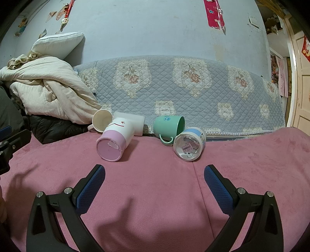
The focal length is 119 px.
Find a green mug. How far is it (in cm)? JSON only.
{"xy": [168, 127], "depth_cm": 36.8}
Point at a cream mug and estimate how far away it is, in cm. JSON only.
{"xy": [102, 121], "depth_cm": 39.8}
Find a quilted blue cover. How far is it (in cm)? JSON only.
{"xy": [174, 87], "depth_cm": 51.0}
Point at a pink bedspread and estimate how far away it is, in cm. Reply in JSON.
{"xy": [155, 194], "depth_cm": 18.2}
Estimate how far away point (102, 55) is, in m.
0.58
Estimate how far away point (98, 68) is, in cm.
53.7
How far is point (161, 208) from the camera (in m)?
0.16
